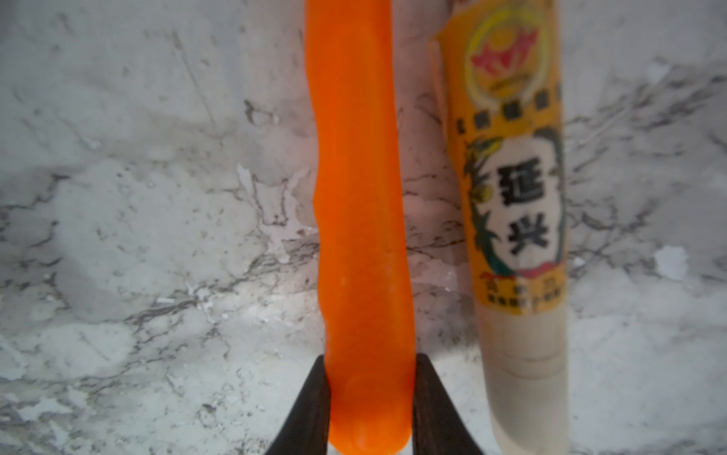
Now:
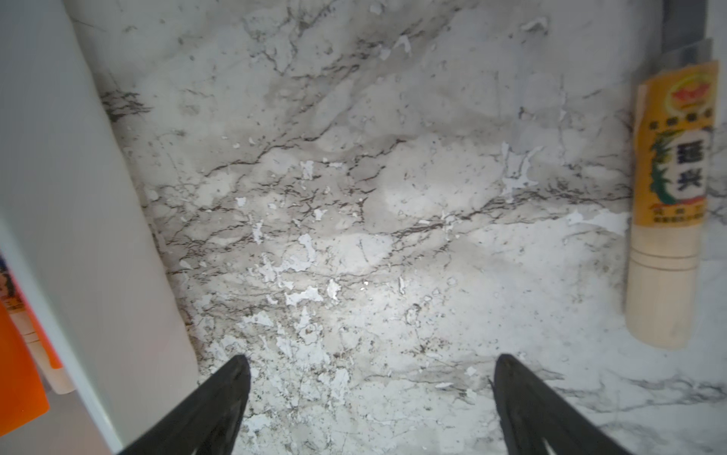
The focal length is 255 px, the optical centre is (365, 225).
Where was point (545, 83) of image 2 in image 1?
[274, 49]
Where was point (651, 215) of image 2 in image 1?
[484, 289]
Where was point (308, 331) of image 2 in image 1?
[75, 447]
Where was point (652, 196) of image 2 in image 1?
[480, 258]
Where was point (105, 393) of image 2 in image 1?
out of view
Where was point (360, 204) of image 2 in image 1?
[50, 282]
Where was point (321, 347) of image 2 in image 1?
out of view
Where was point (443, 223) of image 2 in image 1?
[195, 300]
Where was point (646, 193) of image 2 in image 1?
[473, 250]
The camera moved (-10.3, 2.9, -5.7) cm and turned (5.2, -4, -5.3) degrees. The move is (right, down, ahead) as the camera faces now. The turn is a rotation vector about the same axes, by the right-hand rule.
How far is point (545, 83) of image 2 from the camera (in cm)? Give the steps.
Match in image 1: (274, 49)
Lens distortion: small, but non-square pixels can throw off triangulation
Depth ≈ 12.5 cm
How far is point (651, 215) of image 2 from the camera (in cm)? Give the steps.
Match in image 1: (484, 289)
Lens distortion: small
Corrected for the turn = (484, 289) rotated by (-5.2, 4, 5.3) degrees = (502, 330)
Shift in x = 502 - 651 = -149 px
Pixels from centre = 502 - 365 = 137 px
Depth = (focal length × move right - pixels from centre × move ahead) / shift = (255 × (-10.3) - 137 × (-5.7)) / (-149) = (-2626.5 - (-780.9)) / (-149) = -1845.6 / (-149) = 12.4 cm
